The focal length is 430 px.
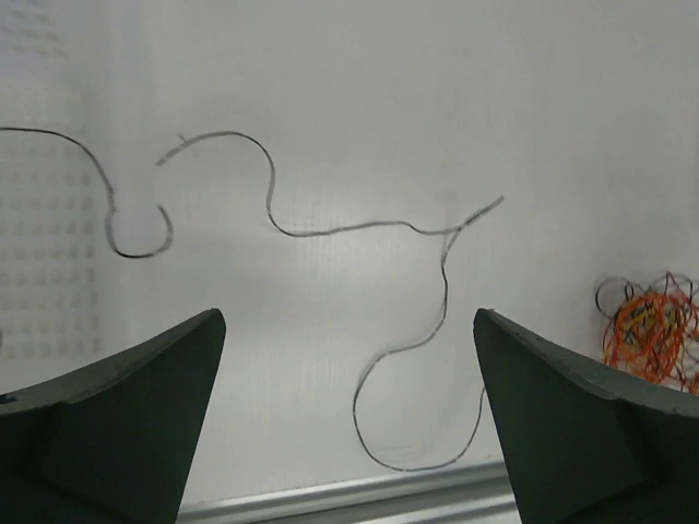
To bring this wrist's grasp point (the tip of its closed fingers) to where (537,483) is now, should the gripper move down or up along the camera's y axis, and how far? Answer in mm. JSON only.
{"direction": "down", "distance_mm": 33}

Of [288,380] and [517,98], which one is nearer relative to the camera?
[288,380]

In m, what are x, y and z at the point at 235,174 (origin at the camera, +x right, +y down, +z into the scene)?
(-0.084, -0.068, 0.309)

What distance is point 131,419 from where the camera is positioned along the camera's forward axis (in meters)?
0.09

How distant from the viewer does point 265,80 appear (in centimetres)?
30.8

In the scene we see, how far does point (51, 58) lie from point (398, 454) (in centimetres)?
38.8

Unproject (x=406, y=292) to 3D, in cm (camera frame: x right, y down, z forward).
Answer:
(4.6, 1.9, 36.0)

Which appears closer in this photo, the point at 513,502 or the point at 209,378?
the point at 209,378

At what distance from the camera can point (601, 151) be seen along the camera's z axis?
0.41 m

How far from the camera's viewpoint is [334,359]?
0.35 meters

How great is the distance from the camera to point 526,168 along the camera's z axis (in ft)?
1.25

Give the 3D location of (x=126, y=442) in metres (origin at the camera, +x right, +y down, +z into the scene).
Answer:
(-0.046, 0.036, 0.087)

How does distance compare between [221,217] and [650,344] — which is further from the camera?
[650,344]

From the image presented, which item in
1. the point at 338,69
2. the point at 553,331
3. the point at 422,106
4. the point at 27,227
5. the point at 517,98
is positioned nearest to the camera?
the point at 27,227

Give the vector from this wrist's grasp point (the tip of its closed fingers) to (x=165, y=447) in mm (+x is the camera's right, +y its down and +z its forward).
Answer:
(-44, 26, -45)

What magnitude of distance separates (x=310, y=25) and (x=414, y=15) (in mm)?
86

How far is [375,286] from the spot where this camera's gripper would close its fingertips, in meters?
0.20

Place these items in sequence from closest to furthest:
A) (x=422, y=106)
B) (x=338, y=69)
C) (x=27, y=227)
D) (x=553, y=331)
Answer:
(x=27, y=227), (x=338, y=69), (x=422, y=106), (x=553, y=331)

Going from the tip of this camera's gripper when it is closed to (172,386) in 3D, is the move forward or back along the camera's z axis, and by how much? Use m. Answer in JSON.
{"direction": "back", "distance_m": 0.042}

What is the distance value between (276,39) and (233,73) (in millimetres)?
41

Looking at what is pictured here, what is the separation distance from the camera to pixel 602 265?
0.42 meters

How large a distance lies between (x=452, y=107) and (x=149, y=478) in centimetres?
34.1

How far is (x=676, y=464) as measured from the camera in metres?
0.06

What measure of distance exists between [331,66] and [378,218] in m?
0.12

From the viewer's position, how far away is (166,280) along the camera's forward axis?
0.993 feet

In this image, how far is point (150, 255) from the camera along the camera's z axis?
0.976 ft

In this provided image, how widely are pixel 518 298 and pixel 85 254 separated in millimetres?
351
